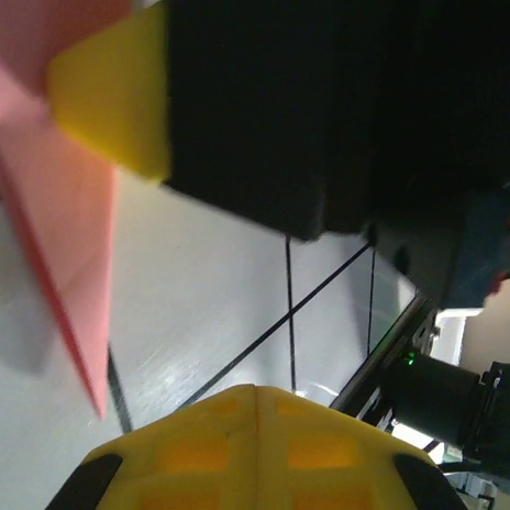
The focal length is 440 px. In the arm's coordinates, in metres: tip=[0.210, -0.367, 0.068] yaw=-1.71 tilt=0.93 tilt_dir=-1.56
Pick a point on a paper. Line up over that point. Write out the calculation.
Paper: pixel (2, 29)
Where the gripper would land: (92, 325)
Gap right in the image ≈ -0.012 m
Gap up in the image ≈ 0.077 m
Image right, in the arm's axes = (cos(yaw), sin(yaw)) = (cos(-1.71), sin(-1.71)) = (-0.139, -0.990)
Image up, in the arm's axes = (-sin(yaw), cos(yaw)) = (0.990, -0.139)
Move = gap right × image right + gap up × image up = -0.012 × (-0.139, -0.990) + 0.077 × (0.990, -0.139) = (0.078, 0.001) m
Goal = tip + move = (0.210, -0.367) + (0.078, 0.001) = (0.288, -0.366) m
Length of the move = √(0.078² + 0.001²) = 0.078 m
Already lined up (within 0.02 m)? 0.078 ≥ 0.02, so no
